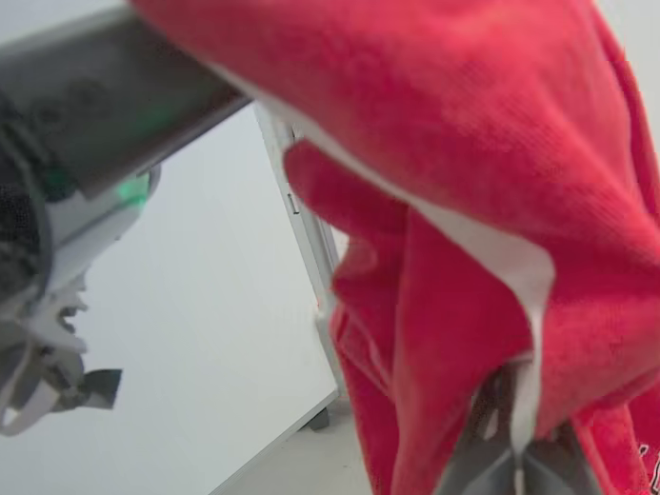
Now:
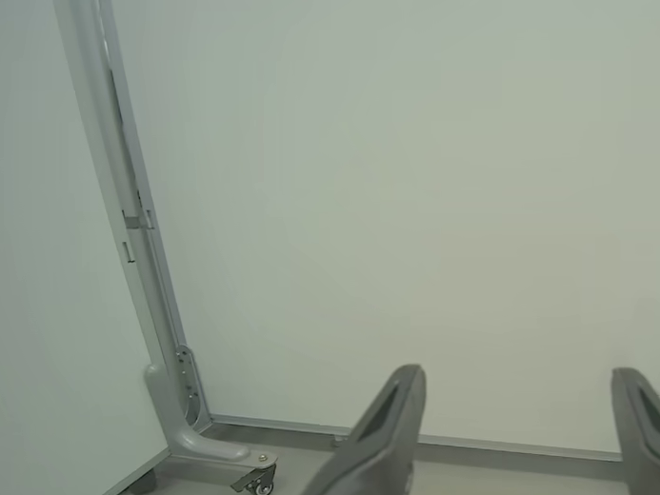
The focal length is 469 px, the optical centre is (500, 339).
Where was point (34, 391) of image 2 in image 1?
[226, 337]
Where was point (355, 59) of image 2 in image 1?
out of view
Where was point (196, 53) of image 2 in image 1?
out of view
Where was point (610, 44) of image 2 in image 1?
out of view
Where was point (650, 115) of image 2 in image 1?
out of view
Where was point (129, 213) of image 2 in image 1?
[289, 167]
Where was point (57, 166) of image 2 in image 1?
[225, 123]
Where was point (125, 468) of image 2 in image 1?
[303, 406]
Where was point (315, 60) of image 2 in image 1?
out of view
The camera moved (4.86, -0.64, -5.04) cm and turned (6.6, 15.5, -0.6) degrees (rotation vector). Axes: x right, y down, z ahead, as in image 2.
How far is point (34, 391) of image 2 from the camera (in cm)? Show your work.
In image 1: (226, 337)
Lens distortion: too large to triangulate
Estimated depth ≈ 61.3 cm
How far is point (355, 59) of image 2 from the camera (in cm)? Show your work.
In image 1: out of view, so can't triangulate
Estimated depth ≈ 67.5 cm
